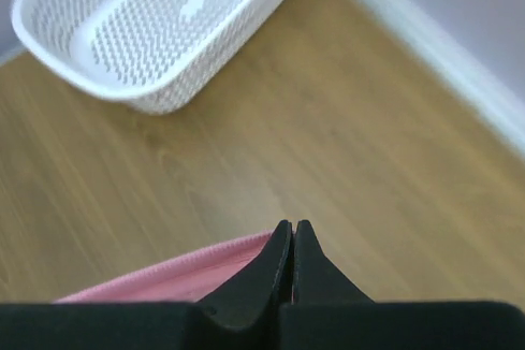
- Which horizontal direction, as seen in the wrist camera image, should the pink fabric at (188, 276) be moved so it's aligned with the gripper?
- right
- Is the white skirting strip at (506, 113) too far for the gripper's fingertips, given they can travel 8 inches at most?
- yes
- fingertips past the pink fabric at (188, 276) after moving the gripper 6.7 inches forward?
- yes
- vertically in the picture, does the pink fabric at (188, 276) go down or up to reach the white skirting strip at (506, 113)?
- up
